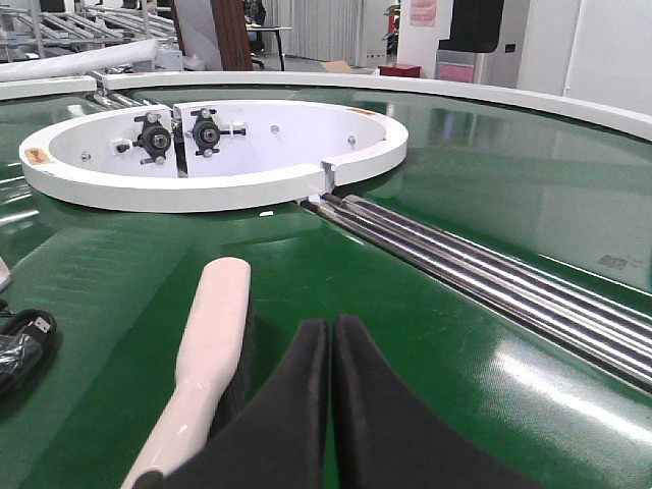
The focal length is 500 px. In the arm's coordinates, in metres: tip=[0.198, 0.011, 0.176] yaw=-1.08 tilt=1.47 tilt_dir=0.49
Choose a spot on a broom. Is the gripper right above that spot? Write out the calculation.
Broom: pixel (209, 346)
Where the gripper would land: below the image
Error right in the image ≈ -0.065 m
Error up in the image ≈ 0.141 m
Image right, in the arm's axes = (cos(yaw), sin(yaw)) = (cos(-1.08), sin(-1.08)) = (0.471, -0.882)
Image up, in the arm's axes = (-sin(yaw), cos(yaw)) = (0.882, 0.471)
Move = error right * image right + error up * image up = -0.065 * (0.471, -0.882) + 0.141 * (0.882, 0.471) = (0.094, 0.124) m
Target = tip + move = (0.198, 0.011) + (0.094, 0.124) = (0.292, 0.135) m
Distance to move = sqrt(0.094^2 + 0.124^2) = 0.156 m
Lined up (within 0.02 m)? 0.156 >= 0.02, so no
